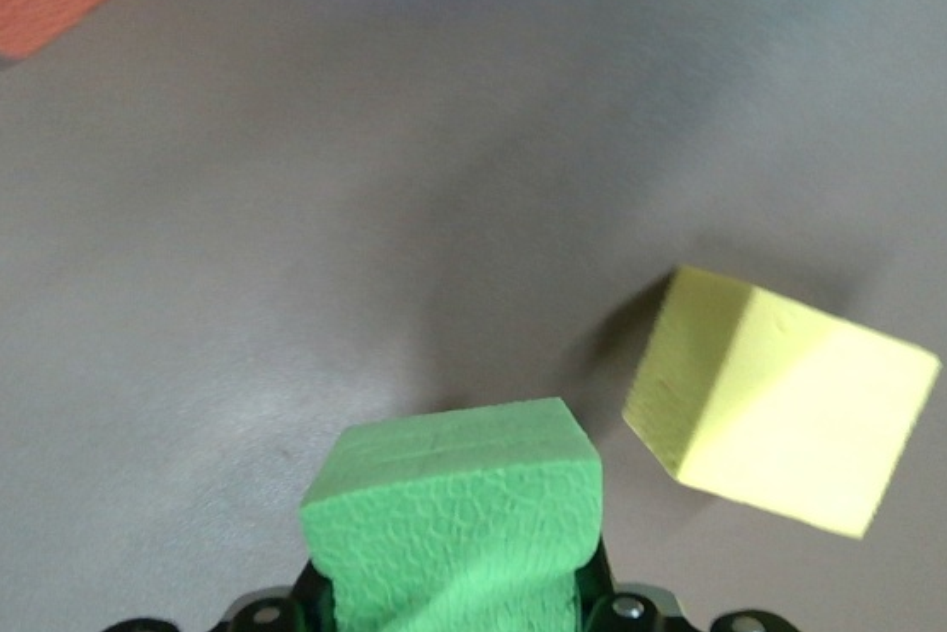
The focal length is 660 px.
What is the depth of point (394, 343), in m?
0.231
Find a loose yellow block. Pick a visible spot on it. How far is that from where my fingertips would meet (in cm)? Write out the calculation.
Where the fingertips would meet: pixel (464, 547), depth ~ 16.4 cm
Loose yellow block: pixel (780, 401), depth ~ 18.6 cm
Ahead = object depth - fingertip depth = 18.6 - 16.4 = 2.2 cm
Right of the fingertips ~ 8.8 cm
Down from the fingertips ~ -3.3 cm
Straight-line distance = sqrt(ahead**2 + right**2 + down**2) = sqrt(2.2**2 + 8.8**2 + (-3.3)**2) = 9.7 cm
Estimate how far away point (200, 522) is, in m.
0.234
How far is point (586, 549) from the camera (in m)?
0.125
